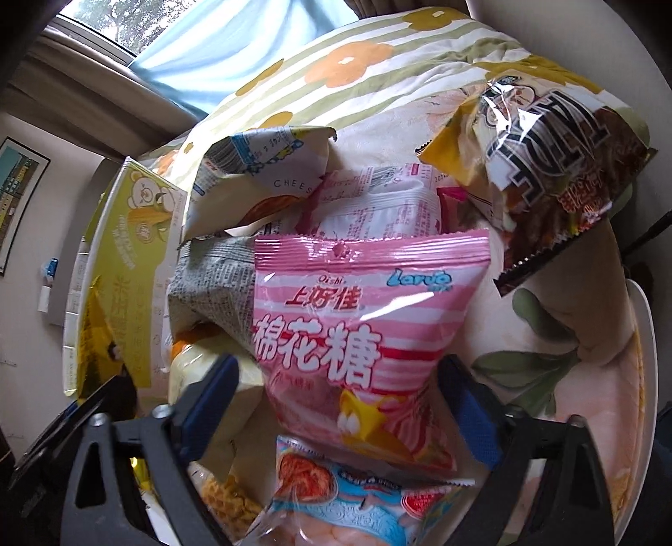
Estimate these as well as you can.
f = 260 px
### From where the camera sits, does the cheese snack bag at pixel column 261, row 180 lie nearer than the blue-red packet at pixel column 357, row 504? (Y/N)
N

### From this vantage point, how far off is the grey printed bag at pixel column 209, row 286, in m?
Roughly 0.135 metres.

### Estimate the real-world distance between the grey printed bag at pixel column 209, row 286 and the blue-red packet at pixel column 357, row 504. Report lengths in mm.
Approximately 137 millimetres.

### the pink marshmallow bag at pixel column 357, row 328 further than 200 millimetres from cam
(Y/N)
N

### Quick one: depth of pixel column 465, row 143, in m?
0.112 metres or so.

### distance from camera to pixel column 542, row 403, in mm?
Estimated at 87 millimetres.

